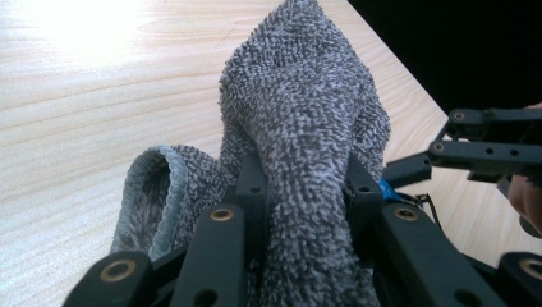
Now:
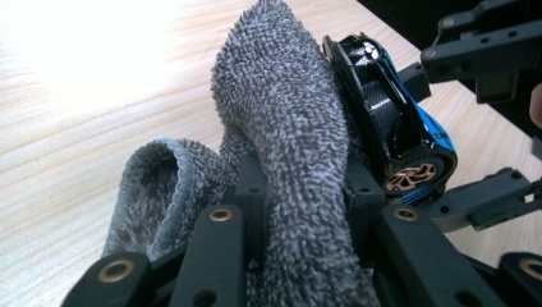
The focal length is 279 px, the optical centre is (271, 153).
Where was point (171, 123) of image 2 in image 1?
[183, 106]
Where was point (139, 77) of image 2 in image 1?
[154, 53]
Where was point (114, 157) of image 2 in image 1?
[123, 133]
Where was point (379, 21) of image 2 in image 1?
[380, 41]
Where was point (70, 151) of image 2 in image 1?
[77, 119]
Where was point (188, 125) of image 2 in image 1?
[199, 112]
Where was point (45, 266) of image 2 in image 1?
[42, 237]
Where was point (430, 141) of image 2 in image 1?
moved
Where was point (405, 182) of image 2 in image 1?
moved
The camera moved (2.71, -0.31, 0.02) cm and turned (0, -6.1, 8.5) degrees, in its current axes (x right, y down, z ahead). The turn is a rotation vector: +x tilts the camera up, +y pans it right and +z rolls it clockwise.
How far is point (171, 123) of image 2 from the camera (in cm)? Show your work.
In image 1: (183, 106)
Lens distortion: small
With the camera's turn undone = (183, 106) rotated by (0, 6.1, -8.5) degrees = (209, 118)
Parallax in x = 209 - 171 = 38 px
Pixels from centre = 209 - 271 = -62 px
Depth = (focal length * move right - pixels from centre * move ahead) / parallax = (279 * 2.71 - (-62) * 0.02) / 38 = (756.09 - (-1.24)) / 38 = 757.33 / 38 = 19.9 cm
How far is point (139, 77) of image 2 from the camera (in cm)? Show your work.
In image 1: (154, 53)
Lens distortion: small
With the camera's turn undone = (154, 53) rotated by (0, 6.1, -8.5) degrees = (175, 73)
Parallax in x = 175 - 139 = 36 px
Pixels from centre = 175 - 271 = -96 px
Depth = (focal length * move right - pixels from centre * move ahead) / parallax = (279 * 2.71 - (-96) * 0.02) / 36 = (756.09 - (-1.92)) / 36 = 758.01 / 36 = 21.1 cm
